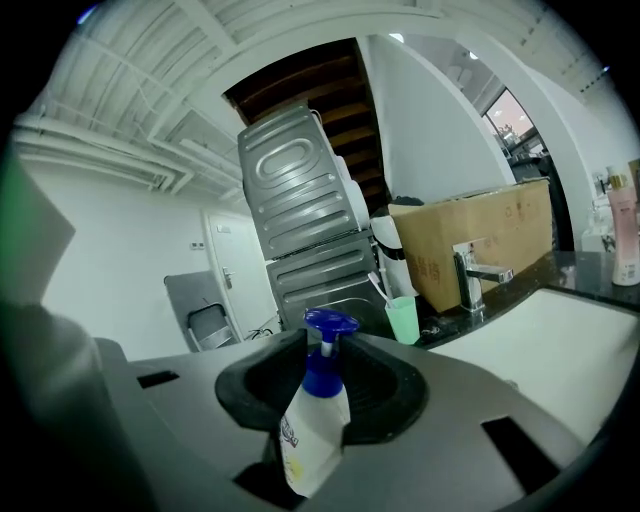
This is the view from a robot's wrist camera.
Question: Could you estimate how far pixel 370,204 is from the camera? Report lengths in mm. Just the number.
Answer: 2378

Question: Quick one: depth of pixel 354,169? Report lengths in mm. Just the number.
Answer: 1822

Question: Is it pixel 333,192 or pixel 220,236 that's closer to the camera?
Answer: pixel 333,192

Question: Tell which is farther away: pixel 288,194 or pixel 452,348.
Answer: pixel 288,194

Question: I'd like the distance from the camera to pixel 296,229. Report lengths in mm. Just the number.
Answer: 665

